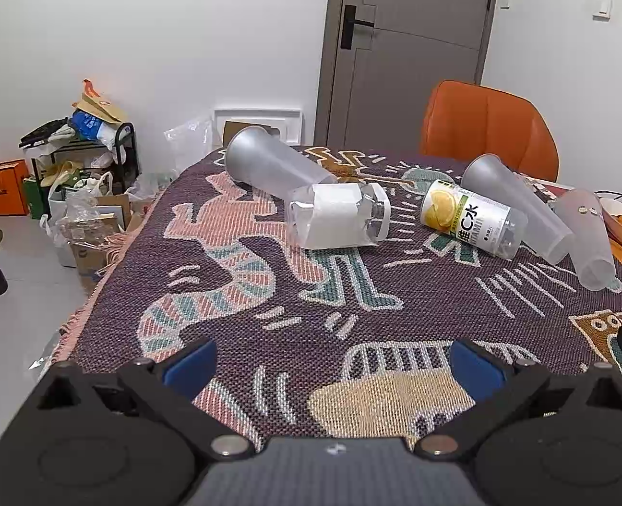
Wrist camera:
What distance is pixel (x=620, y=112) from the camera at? Looks like 761 millimeters.
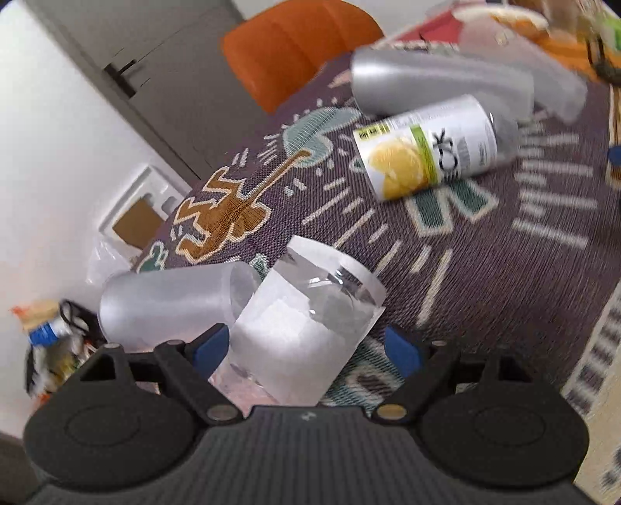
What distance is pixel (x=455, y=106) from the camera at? Looks like 170 millimeters.
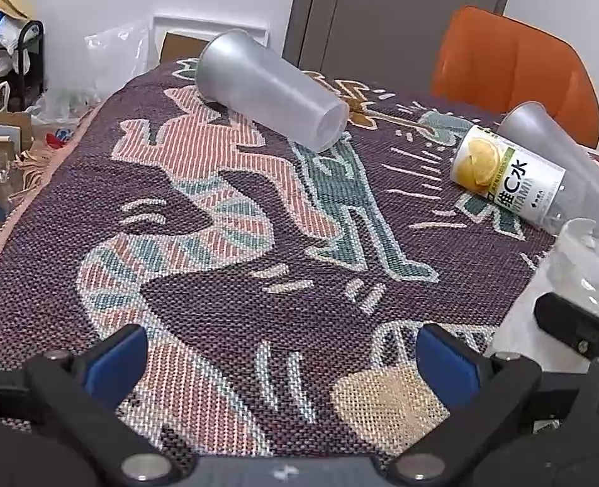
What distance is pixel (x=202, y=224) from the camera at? Looks like 316 millimeters.
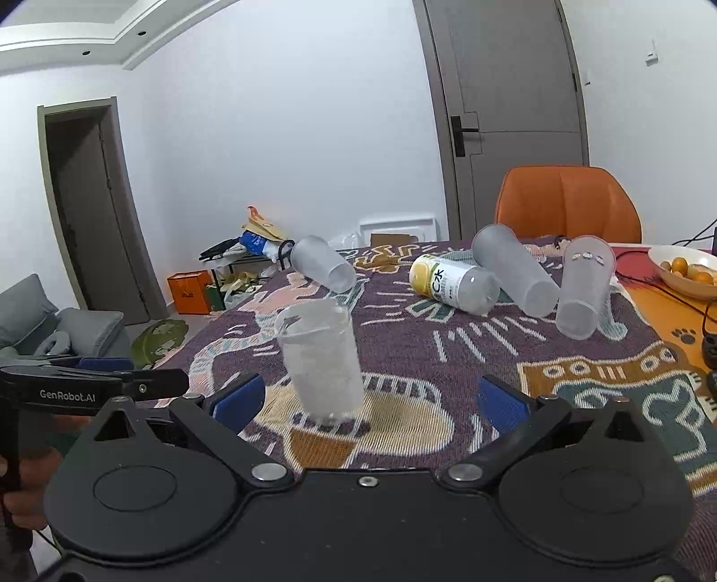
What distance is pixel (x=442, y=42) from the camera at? Looks like 1420 millimeters.
